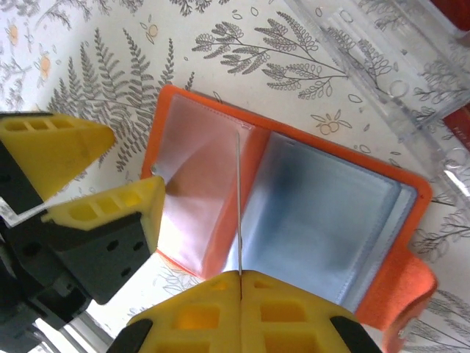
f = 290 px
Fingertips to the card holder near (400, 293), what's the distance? approx. 8.2 centimeters
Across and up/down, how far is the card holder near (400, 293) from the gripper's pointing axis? 7.3 centimeters to the right; 3.0 centimeters down
